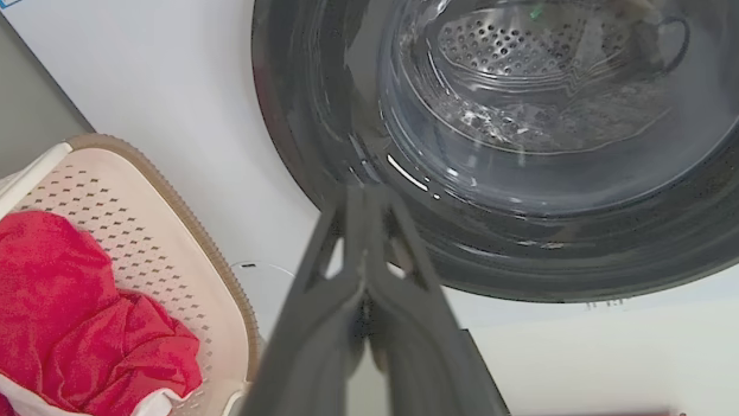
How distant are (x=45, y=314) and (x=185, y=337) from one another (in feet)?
0.421

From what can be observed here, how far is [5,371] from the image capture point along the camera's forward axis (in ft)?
1.545

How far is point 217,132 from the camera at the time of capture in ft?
1.901

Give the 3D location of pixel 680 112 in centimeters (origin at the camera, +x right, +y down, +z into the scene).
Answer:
(27.9, -8.6, 51.5)

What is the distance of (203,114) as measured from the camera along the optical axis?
22.37 inches

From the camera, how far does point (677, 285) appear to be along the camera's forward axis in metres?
0.574

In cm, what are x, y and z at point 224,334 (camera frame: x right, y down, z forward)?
(-15.0, 13.1, 61.6)

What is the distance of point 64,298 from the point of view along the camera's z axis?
518mm

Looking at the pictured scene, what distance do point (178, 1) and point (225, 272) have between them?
264 mm

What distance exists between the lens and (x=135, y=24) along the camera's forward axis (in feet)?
1.669

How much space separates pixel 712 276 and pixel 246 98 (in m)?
0.479

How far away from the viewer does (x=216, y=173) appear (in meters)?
0.615

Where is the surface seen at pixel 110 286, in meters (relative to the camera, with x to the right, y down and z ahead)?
(-0.245, 0.074, 0.558)

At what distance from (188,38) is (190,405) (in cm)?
35.2

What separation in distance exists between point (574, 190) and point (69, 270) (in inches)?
19.26

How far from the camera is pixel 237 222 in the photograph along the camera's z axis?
65.7 cm

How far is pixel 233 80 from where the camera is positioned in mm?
537
